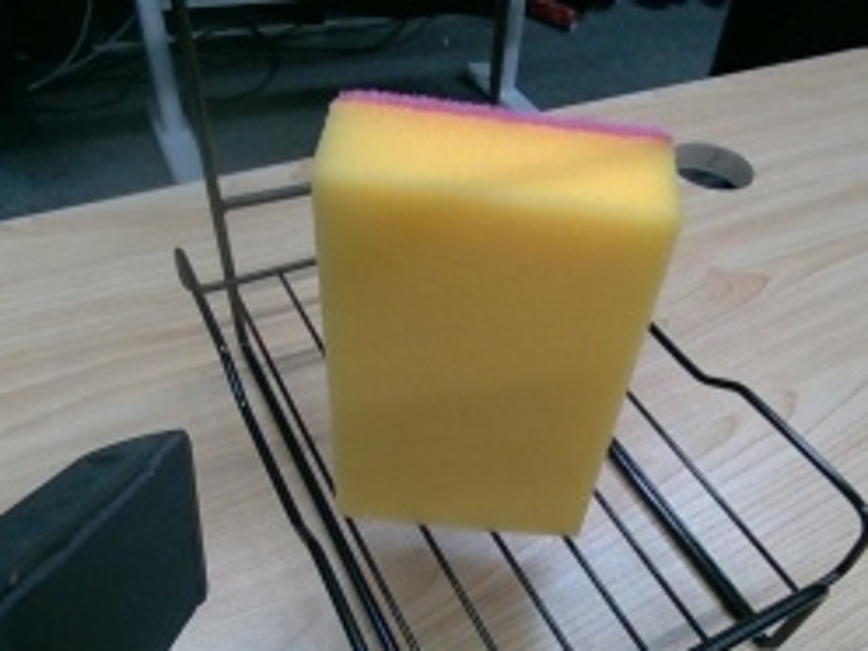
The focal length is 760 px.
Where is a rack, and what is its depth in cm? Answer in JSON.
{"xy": [519, 635], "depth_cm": 23.6}
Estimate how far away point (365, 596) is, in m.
0.235
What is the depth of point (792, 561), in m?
0.262
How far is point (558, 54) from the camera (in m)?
1.983
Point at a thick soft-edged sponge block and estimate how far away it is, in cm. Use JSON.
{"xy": [495, 215], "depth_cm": 14.0}
